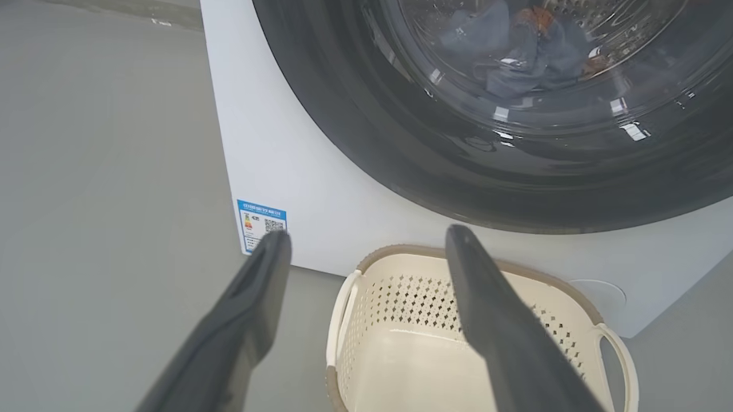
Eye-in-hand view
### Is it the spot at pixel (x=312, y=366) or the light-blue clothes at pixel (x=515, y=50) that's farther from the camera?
spot at pixel (x=312, y=366)

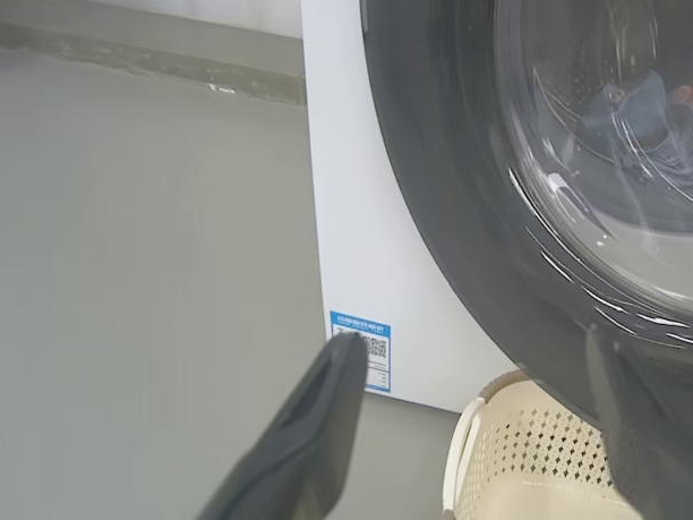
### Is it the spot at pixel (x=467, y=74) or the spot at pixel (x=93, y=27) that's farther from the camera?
spot at pixel (x=93, y=27)

